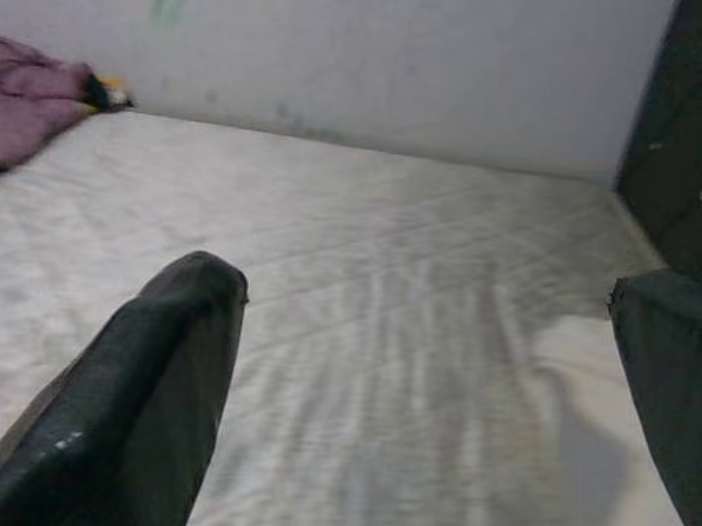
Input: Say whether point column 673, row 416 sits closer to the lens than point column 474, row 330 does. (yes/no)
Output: Yes.
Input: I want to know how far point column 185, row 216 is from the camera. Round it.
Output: About 102 centimetres from the camera.
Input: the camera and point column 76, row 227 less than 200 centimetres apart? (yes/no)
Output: Yes.
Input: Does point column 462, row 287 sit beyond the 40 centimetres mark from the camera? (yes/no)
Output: Yes.
